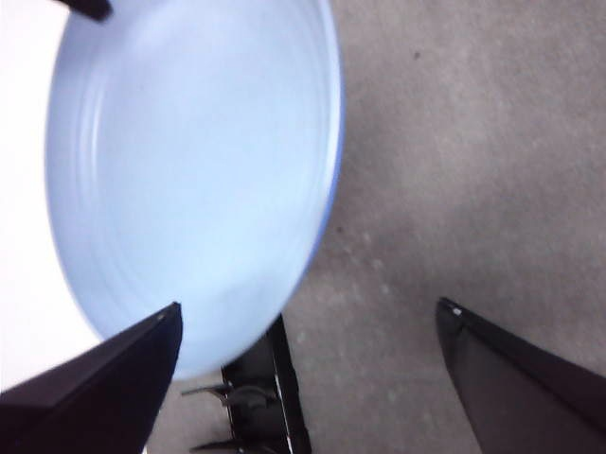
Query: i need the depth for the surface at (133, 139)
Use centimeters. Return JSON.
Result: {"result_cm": 24.9}
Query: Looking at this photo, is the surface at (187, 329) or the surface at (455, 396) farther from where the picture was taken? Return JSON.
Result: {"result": "surface at (455, 396)"}
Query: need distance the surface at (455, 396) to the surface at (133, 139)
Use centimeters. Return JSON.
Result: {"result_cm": 28.6}
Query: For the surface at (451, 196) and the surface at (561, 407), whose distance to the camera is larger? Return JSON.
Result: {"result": "surface at (451, 196)"}
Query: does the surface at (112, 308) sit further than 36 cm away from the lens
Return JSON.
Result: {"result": false}
